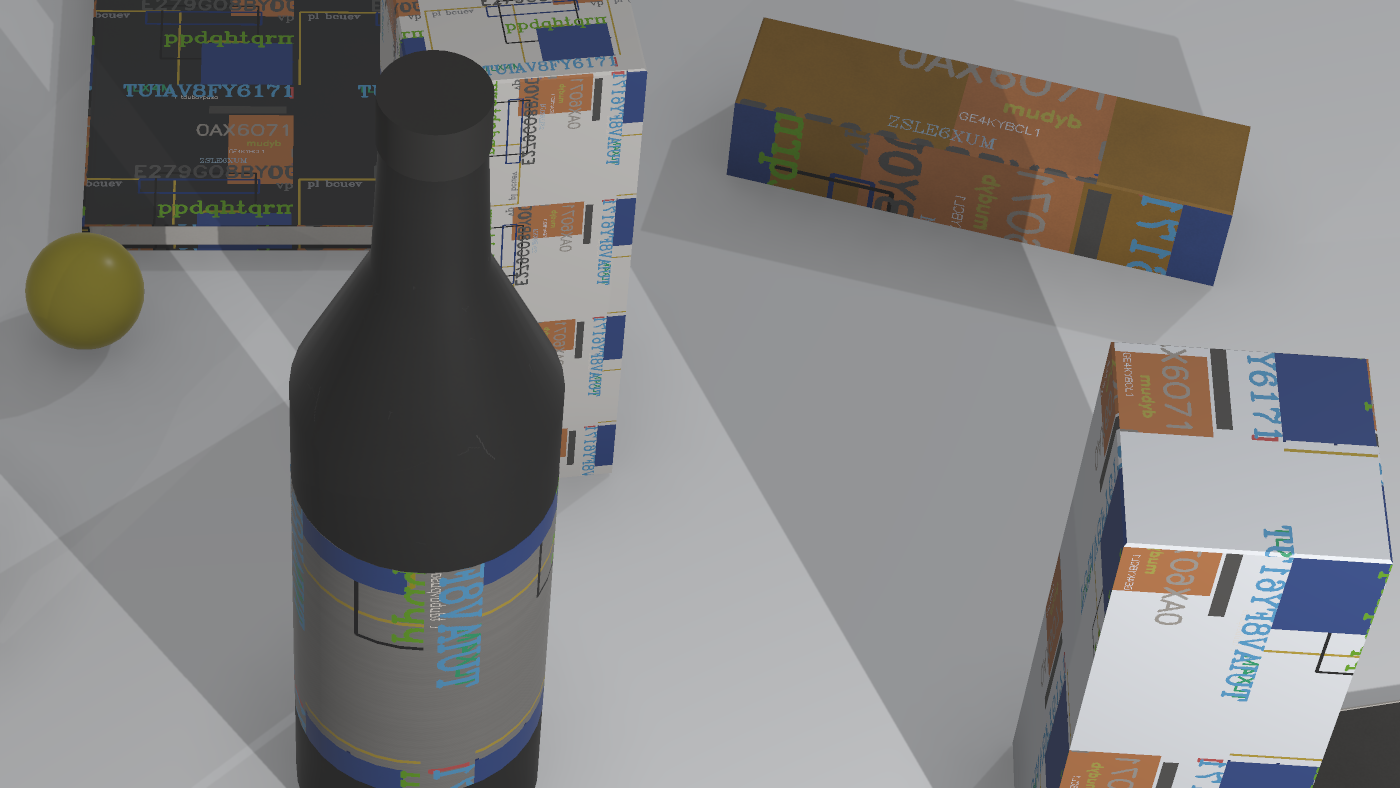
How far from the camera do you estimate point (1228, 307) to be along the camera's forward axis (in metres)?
1.305

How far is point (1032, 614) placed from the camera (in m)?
1.211

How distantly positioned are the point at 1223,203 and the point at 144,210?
14.81 inches

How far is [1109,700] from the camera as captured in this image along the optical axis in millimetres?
1033

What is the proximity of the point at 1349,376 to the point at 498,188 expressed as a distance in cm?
26.6

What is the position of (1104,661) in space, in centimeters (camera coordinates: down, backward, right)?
(7.4, -101.9, 11.2)

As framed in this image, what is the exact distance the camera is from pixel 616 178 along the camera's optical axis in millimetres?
1123

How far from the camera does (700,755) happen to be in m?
1.166

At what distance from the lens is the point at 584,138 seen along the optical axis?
1106mm

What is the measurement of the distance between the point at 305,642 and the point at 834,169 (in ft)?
1.069

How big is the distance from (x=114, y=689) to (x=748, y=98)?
1.029ft

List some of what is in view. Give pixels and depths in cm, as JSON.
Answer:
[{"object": "bottle", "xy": [424, 473], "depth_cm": 98.7}, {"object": "ball", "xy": [84, 291], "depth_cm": 122.5}]

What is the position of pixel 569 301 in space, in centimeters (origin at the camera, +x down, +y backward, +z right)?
(-2.9, -116.3, -4.1)

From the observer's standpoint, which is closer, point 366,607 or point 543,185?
point 366,607

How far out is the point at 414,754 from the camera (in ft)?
3.560

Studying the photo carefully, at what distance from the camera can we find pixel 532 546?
1.034 meters

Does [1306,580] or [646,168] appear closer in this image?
[1306,580]

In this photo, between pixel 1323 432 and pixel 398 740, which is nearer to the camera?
pixel 1323 432
